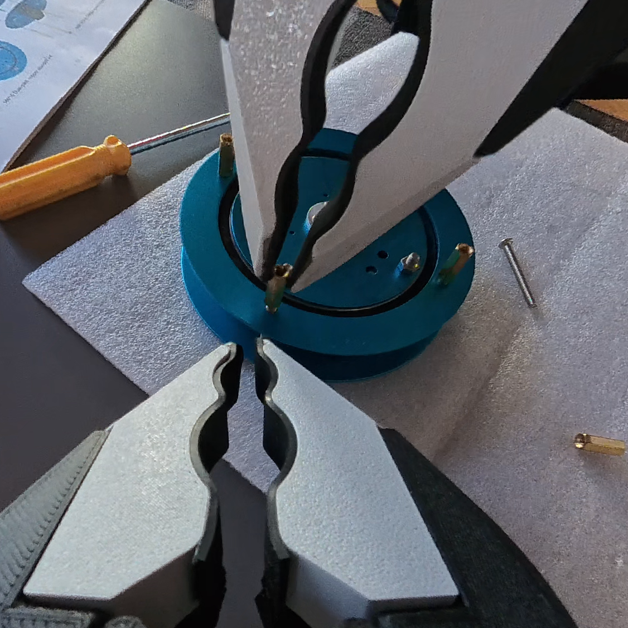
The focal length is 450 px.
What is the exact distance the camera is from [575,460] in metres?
0.18

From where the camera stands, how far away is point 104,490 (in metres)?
0.07

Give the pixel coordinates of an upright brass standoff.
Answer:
[276, 290]

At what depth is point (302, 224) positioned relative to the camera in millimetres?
192

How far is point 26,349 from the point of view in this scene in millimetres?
162

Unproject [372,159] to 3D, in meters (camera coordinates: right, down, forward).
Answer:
(0.012, -0.034, 0.116)

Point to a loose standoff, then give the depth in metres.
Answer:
(599, 444), 0.180 metres

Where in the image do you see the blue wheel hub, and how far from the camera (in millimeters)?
(347,338), 164 millimeters

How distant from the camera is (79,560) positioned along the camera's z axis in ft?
0.19

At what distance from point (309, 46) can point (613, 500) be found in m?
0.18

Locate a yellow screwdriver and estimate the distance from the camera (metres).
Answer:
(54, 175), 0.201 metres

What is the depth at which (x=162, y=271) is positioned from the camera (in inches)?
7.66

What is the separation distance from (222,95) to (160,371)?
0.605 feet

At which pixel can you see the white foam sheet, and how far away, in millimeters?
(584, 372), 207 millimeters

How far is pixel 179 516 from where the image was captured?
2.73 inches

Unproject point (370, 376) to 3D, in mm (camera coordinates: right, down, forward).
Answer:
(20, 27, 178)

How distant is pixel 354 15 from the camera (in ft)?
6.42
